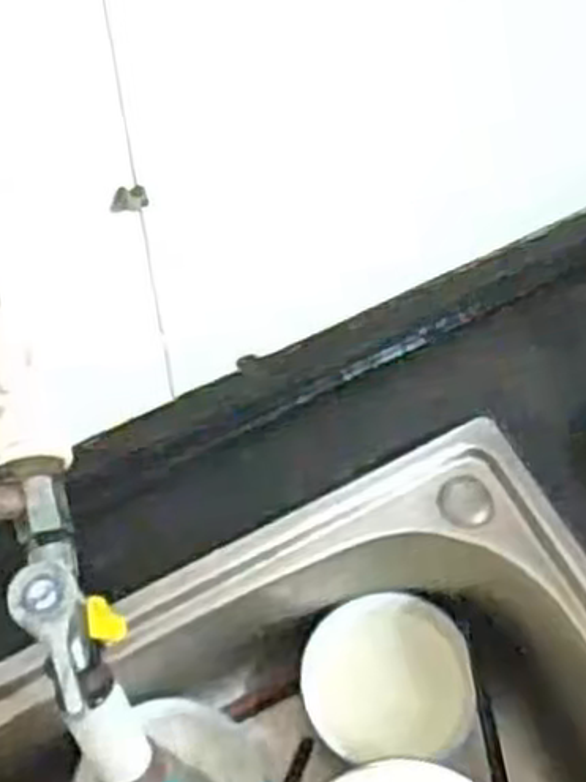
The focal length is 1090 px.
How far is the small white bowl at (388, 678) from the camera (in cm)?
76.6
